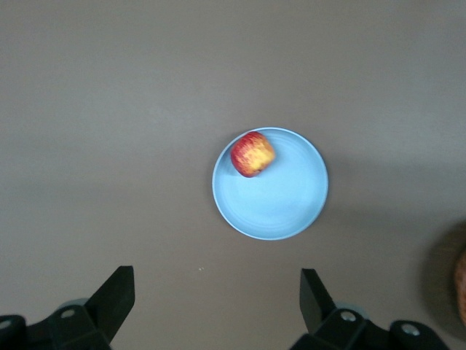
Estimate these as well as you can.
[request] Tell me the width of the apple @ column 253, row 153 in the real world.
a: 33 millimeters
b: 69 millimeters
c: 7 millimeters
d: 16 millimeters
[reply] b
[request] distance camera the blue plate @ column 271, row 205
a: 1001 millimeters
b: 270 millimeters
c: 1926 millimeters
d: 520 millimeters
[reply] d
